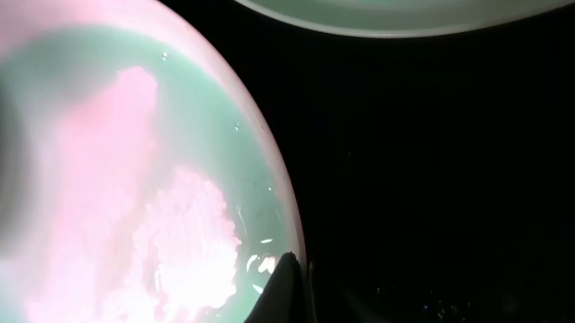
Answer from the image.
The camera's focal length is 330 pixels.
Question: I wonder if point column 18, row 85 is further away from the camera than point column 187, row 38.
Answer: yes

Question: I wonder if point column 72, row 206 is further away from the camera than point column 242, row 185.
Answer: yes

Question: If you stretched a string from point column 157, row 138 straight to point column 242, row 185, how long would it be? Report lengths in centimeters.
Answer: roughly 3.7cm

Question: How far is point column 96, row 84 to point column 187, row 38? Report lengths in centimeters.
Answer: roughly 4.3cm

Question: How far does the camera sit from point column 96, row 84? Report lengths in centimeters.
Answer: roughly 12.8cm

